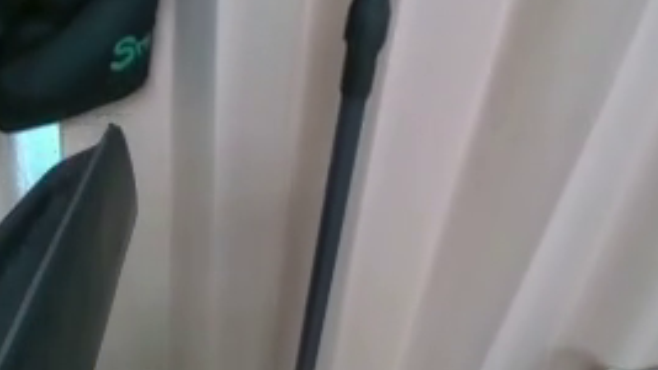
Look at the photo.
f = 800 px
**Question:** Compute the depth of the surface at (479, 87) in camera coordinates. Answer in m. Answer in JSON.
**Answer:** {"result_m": 0.939}

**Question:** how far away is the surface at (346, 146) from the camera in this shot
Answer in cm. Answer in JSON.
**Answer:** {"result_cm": 70.2}

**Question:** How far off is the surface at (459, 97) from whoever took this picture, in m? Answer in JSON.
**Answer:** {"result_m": 0.925}

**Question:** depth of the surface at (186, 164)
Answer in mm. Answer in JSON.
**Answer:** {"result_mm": 1011}

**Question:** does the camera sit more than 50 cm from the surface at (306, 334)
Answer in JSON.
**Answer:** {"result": true}

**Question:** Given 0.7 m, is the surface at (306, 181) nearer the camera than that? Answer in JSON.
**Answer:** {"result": false}

